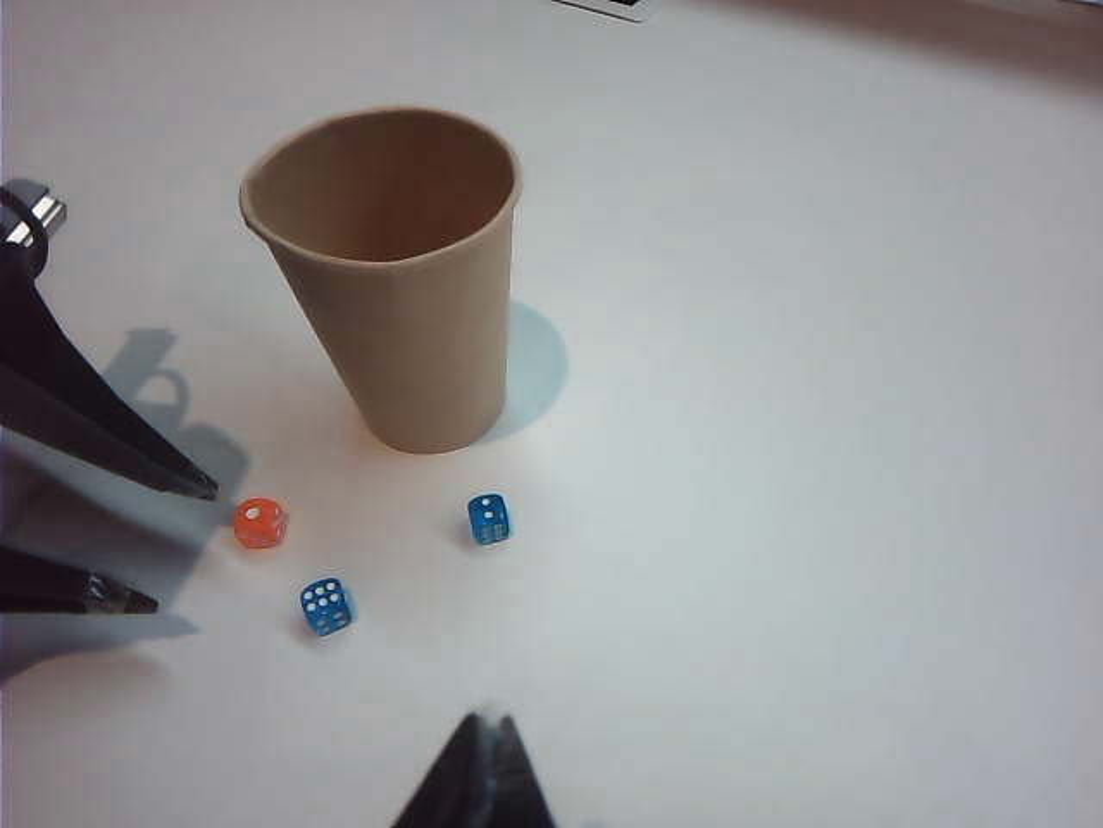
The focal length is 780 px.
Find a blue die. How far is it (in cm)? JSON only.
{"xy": [488, 513], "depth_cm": 24.4}
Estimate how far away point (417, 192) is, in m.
0.256
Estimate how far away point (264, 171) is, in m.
0.224
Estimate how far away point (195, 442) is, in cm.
28.0
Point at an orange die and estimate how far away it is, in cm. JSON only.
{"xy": [259, 518], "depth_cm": 24.6}
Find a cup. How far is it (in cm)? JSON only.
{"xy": [381, 207], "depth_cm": 25.9}
